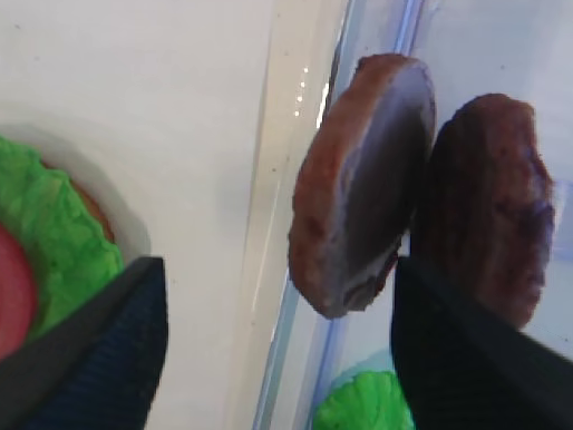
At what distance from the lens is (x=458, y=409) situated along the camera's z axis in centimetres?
8.7

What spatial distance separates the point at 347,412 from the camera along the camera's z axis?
24.6cm

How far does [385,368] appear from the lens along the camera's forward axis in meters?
0.257

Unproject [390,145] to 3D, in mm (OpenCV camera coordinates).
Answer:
(32, -22, 168)

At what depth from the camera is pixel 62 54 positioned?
21.9cm

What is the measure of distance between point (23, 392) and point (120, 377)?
0.026m

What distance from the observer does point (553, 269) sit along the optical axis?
0.241m

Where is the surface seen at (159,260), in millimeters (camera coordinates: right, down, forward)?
(-27, 10, 118)

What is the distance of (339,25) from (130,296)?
15.5 centimetres

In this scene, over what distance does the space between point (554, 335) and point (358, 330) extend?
0.285 ft

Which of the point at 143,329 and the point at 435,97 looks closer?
the point at 143,329

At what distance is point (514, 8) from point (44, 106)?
19.5cm

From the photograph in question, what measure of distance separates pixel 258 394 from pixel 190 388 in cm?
3.2

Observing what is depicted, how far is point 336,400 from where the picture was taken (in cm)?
24.6

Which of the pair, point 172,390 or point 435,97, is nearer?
point 435,97

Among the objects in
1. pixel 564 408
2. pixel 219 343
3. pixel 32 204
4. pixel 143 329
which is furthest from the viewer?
pixel 219 343

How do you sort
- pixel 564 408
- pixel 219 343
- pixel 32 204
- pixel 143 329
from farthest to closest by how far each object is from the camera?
pixel 219 343
pixel 32 204
pixel 143 329
pixel 564 408

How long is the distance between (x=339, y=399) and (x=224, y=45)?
0.160 meters

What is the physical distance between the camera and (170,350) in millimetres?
255

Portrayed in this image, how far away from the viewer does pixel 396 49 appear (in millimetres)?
218

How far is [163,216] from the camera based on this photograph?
0.237 m

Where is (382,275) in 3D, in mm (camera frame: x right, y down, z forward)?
(36, 23, 208)

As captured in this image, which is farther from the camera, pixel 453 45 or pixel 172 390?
pixel 172 390
